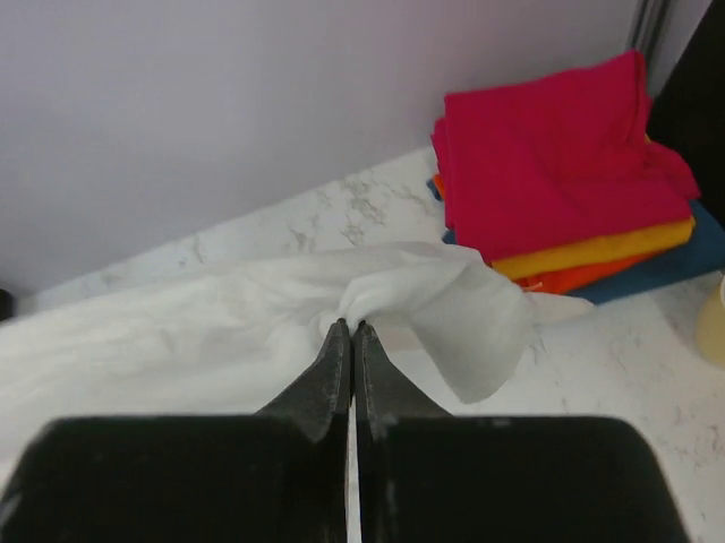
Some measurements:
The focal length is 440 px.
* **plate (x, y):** Not visible
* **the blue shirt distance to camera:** 45 cm
